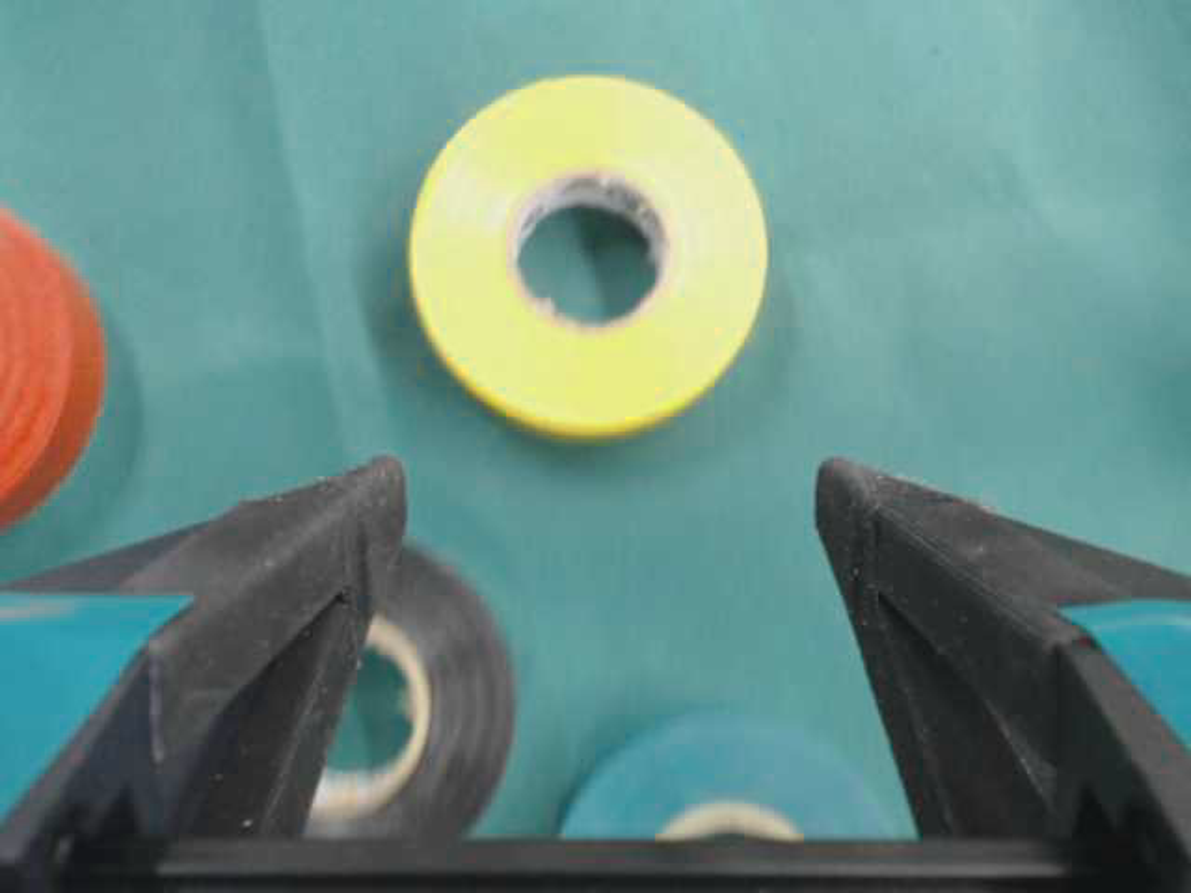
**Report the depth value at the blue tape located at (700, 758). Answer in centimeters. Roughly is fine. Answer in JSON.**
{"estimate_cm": 23}

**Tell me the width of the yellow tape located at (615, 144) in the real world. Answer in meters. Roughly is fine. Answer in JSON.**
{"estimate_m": 0.07}

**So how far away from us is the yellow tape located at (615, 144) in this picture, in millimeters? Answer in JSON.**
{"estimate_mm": 249}

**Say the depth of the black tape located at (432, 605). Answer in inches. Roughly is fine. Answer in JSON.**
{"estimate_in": 9}

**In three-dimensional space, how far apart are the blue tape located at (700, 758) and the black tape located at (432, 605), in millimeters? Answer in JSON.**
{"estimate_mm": 61}

